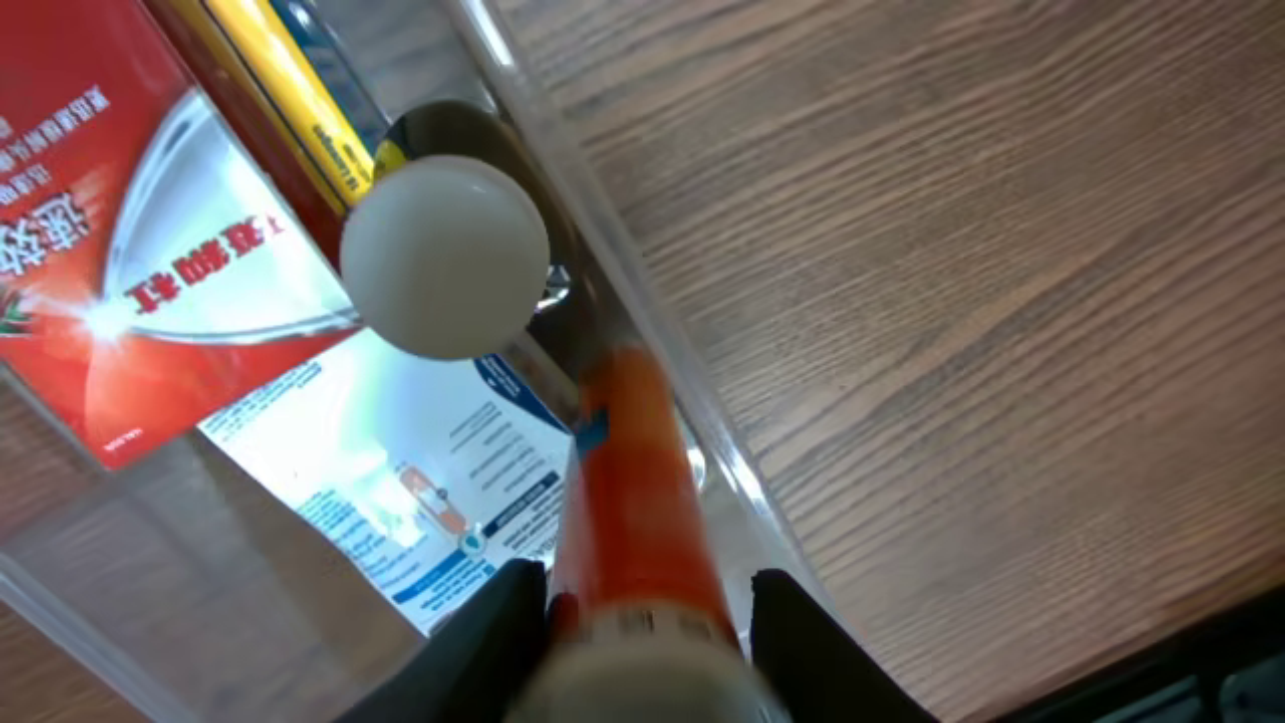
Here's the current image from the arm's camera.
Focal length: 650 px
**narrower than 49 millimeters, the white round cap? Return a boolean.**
true

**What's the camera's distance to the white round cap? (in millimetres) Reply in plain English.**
That's 94 millimeters.

